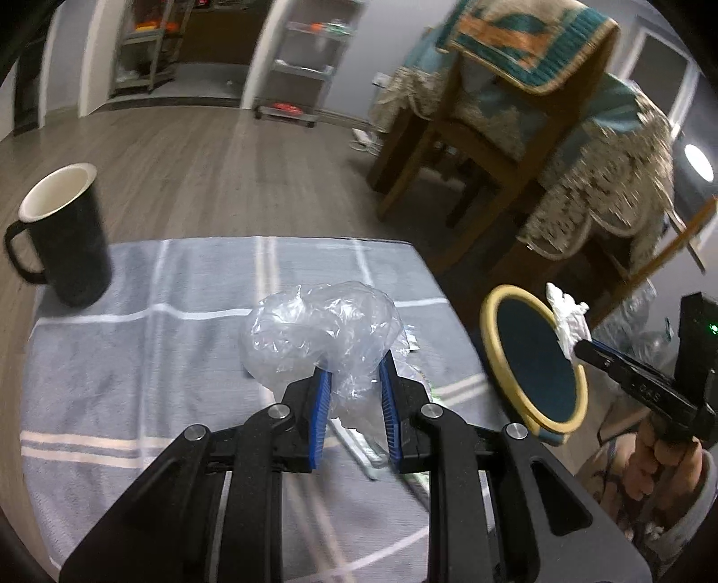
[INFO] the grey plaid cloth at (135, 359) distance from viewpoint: 6.9 inches.
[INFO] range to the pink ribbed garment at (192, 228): Not visible.
